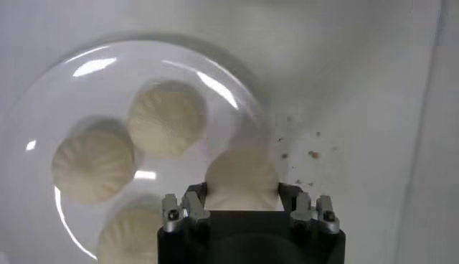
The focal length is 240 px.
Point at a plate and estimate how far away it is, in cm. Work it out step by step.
Position in the image: (79, 98)
Edge pixels: (56, 65), (146, 200)
Size in the image = √((146 - 56)² + (200 - 65)²) = 162 px
True size ≈ 17.8 cm
Depth = focal length · true size / size in the image = 240 · 17.8 / 162 = 26.4 cm
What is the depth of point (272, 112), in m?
0.305
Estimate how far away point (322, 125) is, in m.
0.314
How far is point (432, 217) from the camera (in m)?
0.319
